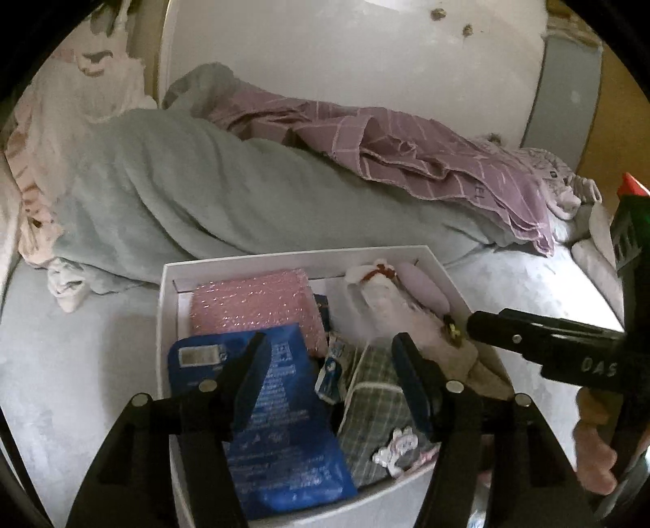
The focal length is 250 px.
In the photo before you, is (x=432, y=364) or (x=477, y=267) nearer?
(x=432, y=364)

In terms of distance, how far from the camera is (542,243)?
40.4 cm

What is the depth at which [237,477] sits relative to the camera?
3.91 inches

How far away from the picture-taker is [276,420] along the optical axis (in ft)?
0.422

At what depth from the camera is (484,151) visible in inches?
24.20

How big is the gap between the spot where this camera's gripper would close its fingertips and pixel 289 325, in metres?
0.051

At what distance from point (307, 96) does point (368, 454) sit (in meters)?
1.046

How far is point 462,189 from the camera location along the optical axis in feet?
0.837

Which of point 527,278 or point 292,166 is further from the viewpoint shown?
point 527,278

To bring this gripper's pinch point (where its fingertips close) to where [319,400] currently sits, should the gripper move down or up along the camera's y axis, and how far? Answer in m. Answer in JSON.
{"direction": "down", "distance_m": 0.046}

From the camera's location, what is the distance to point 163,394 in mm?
111

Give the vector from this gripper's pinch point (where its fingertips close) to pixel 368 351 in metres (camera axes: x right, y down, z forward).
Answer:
(0.025, 0.016, 0.025)

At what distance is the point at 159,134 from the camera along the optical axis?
0.565 feet

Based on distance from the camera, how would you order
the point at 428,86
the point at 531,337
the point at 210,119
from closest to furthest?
the point at 531,337, the point at 210,119, the point at 428,86

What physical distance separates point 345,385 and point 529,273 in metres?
0.446

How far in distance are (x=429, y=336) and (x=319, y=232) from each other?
0.133 meters

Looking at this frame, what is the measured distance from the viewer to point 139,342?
0.171 metres

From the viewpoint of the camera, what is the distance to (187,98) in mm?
382

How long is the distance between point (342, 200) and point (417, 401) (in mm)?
195

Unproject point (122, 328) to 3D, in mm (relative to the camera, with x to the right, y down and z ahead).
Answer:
(-200, 55, 175)

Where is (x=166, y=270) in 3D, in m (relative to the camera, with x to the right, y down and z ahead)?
(-0.127, -0.001, 0.164)

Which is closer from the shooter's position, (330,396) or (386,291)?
(330,396)

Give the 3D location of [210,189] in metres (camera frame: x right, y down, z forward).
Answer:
(-0.108, -0.075, 0.198)

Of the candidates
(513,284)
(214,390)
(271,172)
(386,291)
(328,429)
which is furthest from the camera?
(513,284)

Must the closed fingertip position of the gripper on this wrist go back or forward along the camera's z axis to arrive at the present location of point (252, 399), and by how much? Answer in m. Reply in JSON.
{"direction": "back", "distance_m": 0.047}

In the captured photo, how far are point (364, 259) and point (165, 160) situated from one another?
21.6 centimetres

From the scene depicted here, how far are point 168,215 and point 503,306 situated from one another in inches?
16.36
